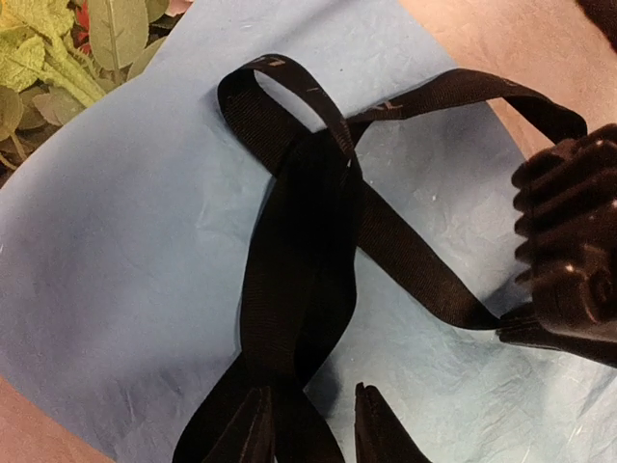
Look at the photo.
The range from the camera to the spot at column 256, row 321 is 0.12 m.
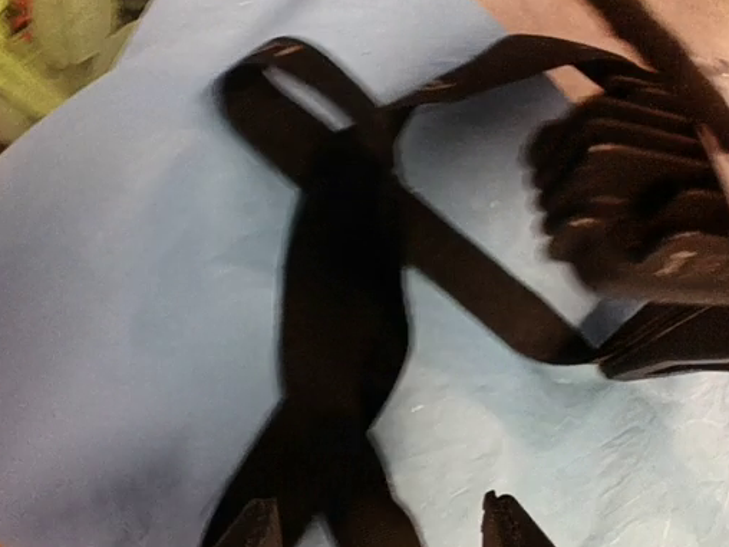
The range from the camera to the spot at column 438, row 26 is 0.19 m.
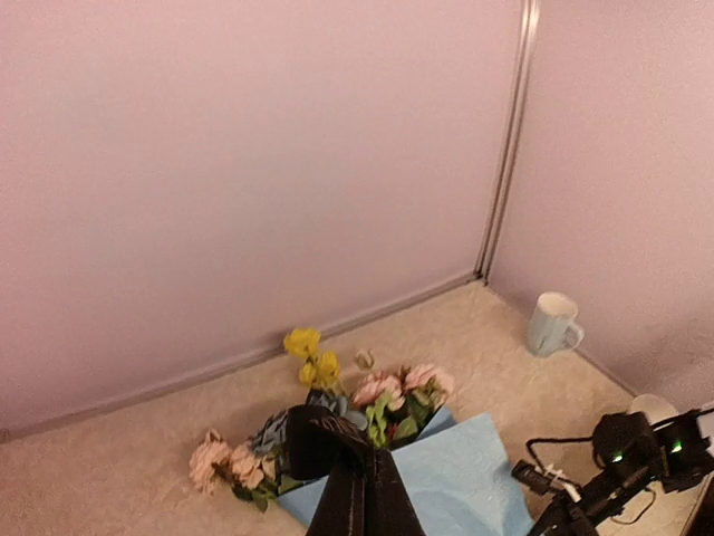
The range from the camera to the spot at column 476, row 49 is 0.65 m.
